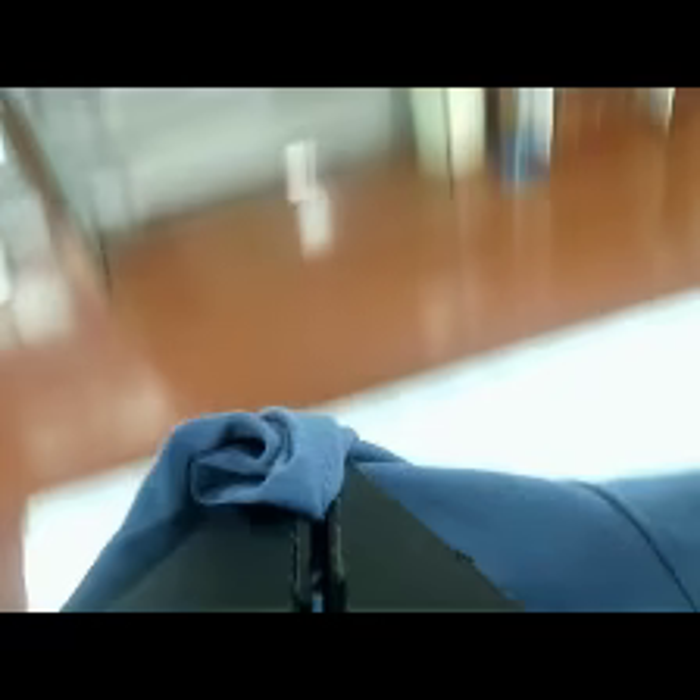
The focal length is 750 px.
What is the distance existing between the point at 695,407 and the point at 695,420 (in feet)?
0.068

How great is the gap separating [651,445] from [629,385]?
95 mm

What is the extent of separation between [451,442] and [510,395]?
0.105 meters

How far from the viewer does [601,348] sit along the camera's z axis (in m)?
0.972

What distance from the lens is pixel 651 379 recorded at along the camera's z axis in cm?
91.6

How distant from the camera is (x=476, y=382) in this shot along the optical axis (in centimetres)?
96.8

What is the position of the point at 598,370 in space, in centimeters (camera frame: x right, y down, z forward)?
(34.2, 1.1, 94.3)

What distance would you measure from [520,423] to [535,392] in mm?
58

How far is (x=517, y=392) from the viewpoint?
3.089ft

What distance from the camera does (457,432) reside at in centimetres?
90.9

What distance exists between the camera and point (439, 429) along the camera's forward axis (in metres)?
0.918

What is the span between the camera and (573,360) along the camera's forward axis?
0.963m

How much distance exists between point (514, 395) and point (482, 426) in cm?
6.5

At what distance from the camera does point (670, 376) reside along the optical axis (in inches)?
36.00

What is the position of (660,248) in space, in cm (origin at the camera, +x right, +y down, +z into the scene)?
(49.4, -16.8, 110.8)

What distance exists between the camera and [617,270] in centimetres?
109.6

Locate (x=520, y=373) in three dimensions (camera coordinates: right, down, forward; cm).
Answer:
(24.9, 1.5, 96.5)

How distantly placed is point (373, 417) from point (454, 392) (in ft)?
0.358
